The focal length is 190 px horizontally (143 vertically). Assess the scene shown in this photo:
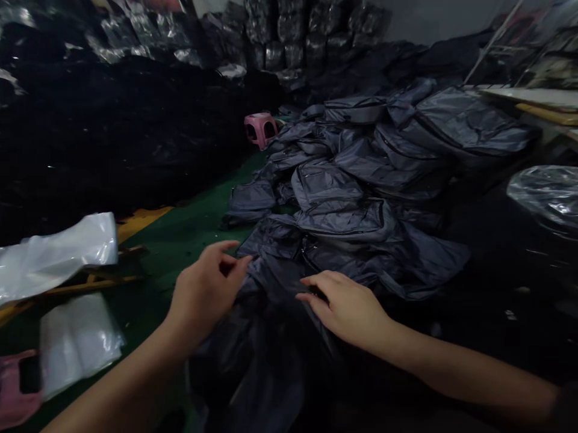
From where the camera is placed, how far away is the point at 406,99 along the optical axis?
845 millimetres

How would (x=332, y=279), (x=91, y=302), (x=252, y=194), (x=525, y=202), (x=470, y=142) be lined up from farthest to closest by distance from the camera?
(x=252, y=194), (x=91, y=302), (x=470, y=142), (x=525, y=202), (x=332, y=279)

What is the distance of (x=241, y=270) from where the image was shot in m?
0.251

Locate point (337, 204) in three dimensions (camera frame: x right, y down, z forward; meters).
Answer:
(0.261, -0.083, 1.007)

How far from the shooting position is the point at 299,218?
43.18 inches

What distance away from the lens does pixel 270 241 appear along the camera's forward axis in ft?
3.729

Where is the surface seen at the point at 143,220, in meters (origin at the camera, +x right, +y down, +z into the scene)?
(-1.127, 0.043, 1.510)

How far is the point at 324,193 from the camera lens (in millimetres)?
1090

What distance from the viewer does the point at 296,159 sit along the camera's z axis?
4.558ft

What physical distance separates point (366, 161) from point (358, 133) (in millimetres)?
243

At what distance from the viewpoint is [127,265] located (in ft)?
3.702

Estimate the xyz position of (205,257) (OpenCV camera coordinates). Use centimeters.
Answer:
(-9.8, 6.4, 22.6)

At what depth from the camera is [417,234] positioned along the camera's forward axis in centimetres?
83.8

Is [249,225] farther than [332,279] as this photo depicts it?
Yes

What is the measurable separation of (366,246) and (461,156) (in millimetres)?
627

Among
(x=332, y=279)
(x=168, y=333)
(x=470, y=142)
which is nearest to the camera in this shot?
(x=168, y=333)

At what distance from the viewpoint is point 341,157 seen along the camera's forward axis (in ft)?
3.696

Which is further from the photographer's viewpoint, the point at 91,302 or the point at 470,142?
the point at 91,302

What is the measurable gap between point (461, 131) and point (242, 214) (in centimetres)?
123.2

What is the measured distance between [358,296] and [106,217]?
51.73 inches

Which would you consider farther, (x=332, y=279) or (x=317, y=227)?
(x=317, y=227)

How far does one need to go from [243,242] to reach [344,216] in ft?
1.981

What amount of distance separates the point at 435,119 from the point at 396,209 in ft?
1.684
